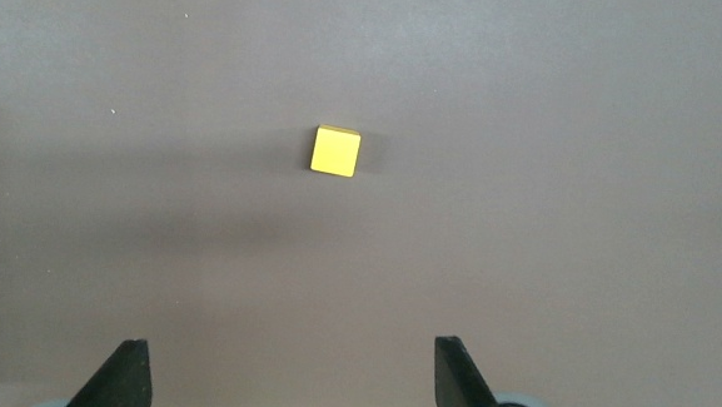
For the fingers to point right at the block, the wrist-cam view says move up.
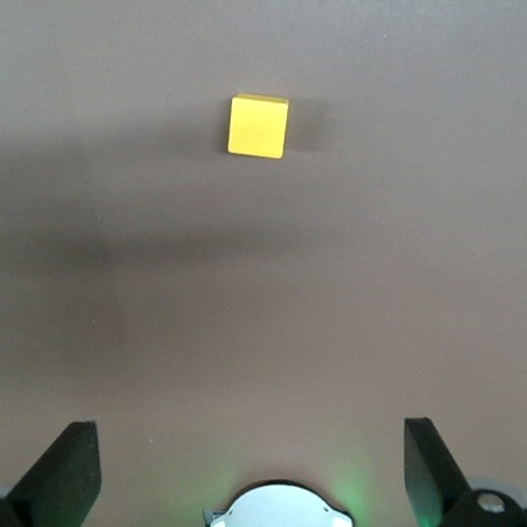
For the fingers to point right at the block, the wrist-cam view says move up.
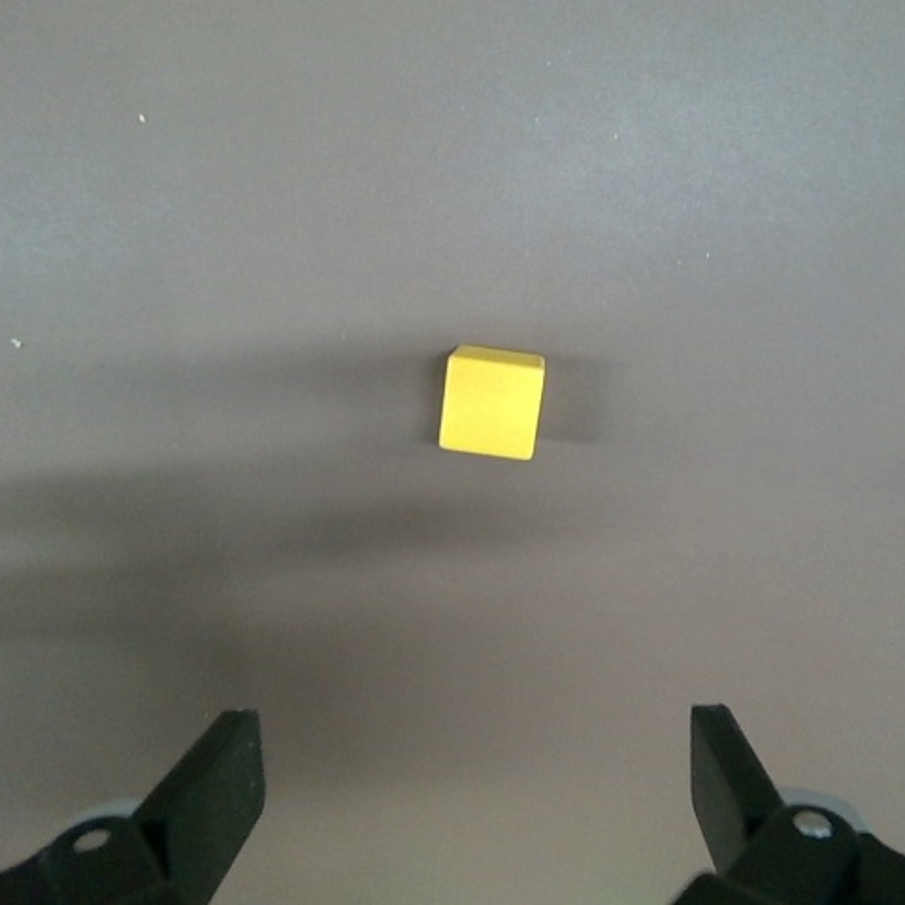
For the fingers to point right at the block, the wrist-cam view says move up.
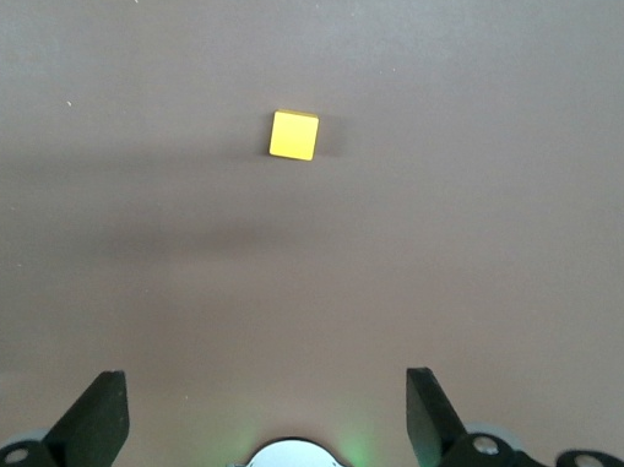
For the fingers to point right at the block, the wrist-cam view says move up.
